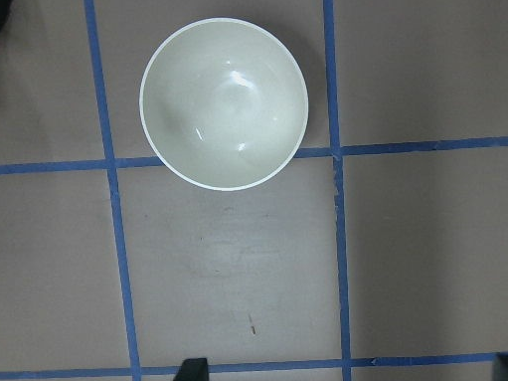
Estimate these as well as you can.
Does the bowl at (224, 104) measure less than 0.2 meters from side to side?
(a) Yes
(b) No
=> a
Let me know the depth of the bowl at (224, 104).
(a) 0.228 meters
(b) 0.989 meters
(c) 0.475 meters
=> c
